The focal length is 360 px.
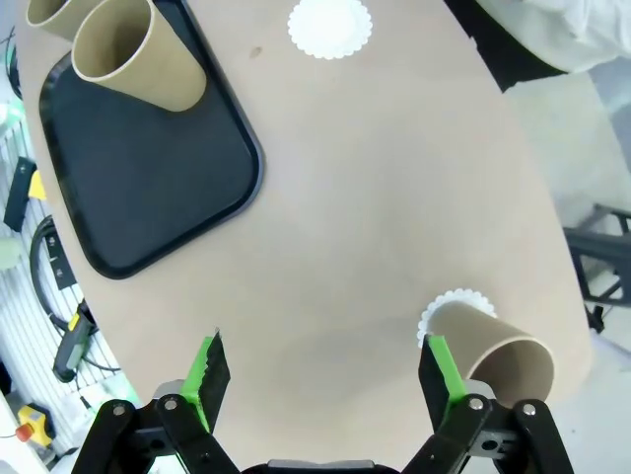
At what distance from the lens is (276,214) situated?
0.387 meters

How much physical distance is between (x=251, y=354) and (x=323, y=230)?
0.548 feet

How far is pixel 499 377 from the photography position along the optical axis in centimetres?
30.1

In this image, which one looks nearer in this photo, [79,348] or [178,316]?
[178,316]

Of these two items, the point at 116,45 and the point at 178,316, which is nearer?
the point at 116,45

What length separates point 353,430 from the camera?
0.410 meters

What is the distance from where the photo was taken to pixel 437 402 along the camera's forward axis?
0.360ft

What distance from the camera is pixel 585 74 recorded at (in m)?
1.131

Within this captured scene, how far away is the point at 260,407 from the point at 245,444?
0.223ft

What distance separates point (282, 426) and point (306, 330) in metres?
0.136

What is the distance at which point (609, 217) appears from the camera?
1.173 metres

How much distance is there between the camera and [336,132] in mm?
373

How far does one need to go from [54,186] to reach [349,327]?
43.8cm

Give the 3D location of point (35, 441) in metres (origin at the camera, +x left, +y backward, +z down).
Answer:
(0.658, -0.558, 0.448)

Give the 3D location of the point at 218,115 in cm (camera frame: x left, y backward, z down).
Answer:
(11.1, -37.4, -15.1)

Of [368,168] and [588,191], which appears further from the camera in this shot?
[588,191]

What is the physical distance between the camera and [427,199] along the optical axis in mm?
375

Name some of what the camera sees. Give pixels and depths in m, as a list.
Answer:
- tray (148, 189): 0.389 m
- coaster (329, 25): 0.359 m
